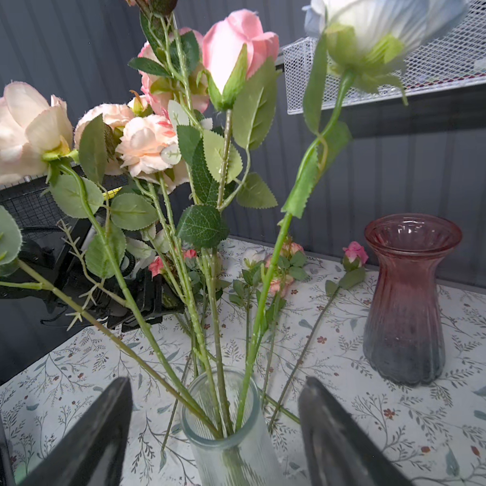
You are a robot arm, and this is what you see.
Prompt: To push the stem at x=299, y=361 closer to the dark purple vase at x=410, y=240, which way in the camera image should the gripper shove it, left or right?
Response: Right

Prompt: If the camera image were mistakenly flipped horizontally, would the stem at x=299, y=361 appear to the left or right of the gripper?
Response: Left

Prompt: If this photo were converted to a disparity image with closer points shown lighter, which would be lighter, the pink fabric rose at x=239, y=31 or the dark purple vase at x=410, y=240?
Response: The pink fabric rose

Prompt: If I exchange the positions of the dark purple vase at x=410, y=240 and the pink fabric rose at x=239, y=31, which way does the pink fabric rose at x=239, y=31 travel in this photo, left or right?
Response: Right

Prompt: If a depth map placed the pink fabric rose at x=239, y=31 at the distance where the stem at x=299, y=361 really is, would the mapped distance for the pink fabric rose at x=239, y=31 be too low or too high?
Response: Too high

